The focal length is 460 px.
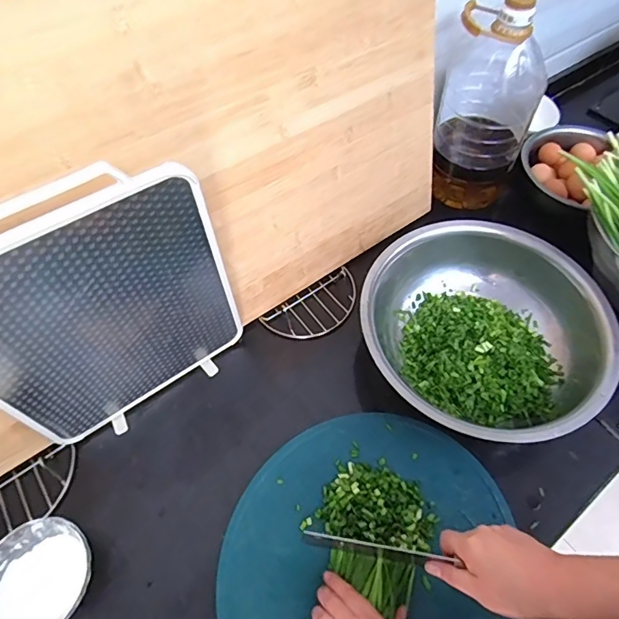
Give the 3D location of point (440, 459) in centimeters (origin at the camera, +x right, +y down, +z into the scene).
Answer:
(17.8, 20.0, 62.7)

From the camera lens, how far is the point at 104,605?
22.71 inches

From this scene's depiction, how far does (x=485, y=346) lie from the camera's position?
2.135 ft

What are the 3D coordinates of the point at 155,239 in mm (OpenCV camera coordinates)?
(-162, -75, 485)

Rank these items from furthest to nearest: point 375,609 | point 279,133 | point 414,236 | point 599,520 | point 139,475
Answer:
1. point 599,520
2. point 414,236
3. point 139,475
4. point 279,133
5. point 375,609

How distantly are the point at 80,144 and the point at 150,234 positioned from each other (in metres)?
0.112

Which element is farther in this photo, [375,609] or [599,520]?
[599,520]

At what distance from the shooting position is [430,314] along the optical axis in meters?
0.736

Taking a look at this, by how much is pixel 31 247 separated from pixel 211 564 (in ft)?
1.408

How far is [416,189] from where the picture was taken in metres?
0.806

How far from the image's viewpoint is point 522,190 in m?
0.831

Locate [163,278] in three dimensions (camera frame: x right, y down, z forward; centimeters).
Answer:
(-16.8, -3.8, 53.4)

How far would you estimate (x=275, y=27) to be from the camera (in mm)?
503

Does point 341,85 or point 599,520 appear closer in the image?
point 341,85

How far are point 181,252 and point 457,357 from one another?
41.0 centimetres

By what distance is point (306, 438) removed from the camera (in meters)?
0.644

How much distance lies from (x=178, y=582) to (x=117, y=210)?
1.471 feet

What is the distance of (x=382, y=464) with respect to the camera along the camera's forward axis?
24.43 inches

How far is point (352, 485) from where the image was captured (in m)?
0.596

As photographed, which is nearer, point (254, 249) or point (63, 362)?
point (63, 362)

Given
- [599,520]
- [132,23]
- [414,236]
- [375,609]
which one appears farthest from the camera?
[599,520]

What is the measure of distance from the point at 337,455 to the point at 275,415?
0.113 metres

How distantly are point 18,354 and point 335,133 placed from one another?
0.468 m
